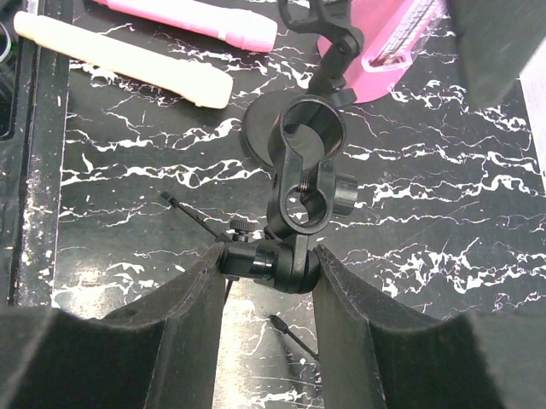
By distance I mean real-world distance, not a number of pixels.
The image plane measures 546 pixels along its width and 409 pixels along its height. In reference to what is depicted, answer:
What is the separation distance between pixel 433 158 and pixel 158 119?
15.33 inches

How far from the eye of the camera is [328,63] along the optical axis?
0.279m

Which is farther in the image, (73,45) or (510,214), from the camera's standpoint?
(510,214)

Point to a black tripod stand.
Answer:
[294, 200]

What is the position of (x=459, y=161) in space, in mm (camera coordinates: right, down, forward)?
(285, -71, 508)

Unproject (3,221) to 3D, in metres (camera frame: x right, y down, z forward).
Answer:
(-0.271, 0.013, 0.332)

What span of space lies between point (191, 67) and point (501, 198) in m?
0.491

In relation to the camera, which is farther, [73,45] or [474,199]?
[474,199]

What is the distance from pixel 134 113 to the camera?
0.386 meters

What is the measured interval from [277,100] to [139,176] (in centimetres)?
19.3

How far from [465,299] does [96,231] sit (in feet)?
1.562

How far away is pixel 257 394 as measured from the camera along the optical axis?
359mm

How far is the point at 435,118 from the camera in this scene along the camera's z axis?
513 millimetres

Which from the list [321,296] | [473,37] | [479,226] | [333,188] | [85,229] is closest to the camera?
[321,296]

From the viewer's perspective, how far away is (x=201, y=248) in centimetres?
37.6

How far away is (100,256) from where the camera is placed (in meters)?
0.346

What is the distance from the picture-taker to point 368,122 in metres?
0.476

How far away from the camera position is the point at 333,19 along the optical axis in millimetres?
245
